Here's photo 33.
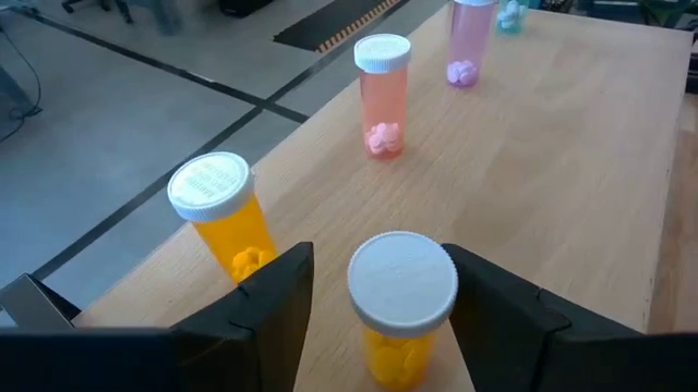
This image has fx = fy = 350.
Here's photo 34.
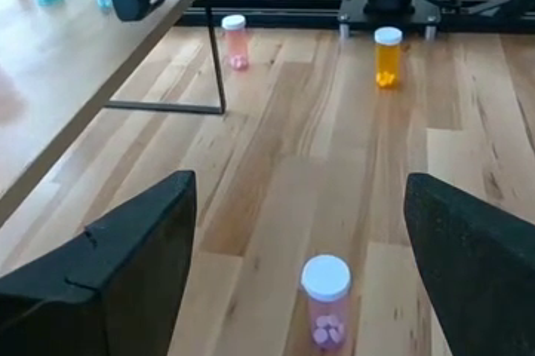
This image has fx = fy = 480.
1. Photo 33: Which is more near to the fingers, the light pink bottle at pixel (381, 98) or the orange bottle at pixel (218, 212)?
orange bottle
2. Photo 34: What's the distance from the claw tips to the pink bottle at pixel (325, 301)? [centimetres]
18.0
